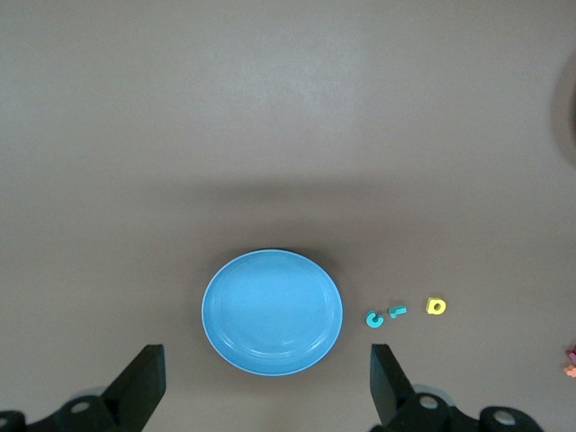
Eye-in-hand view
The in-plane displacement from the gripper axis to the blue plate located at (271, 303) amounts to 1.9 centimetres left and 8.9 centimetres down.
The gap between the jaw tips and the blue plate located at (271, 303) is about 34.9 centimetres.
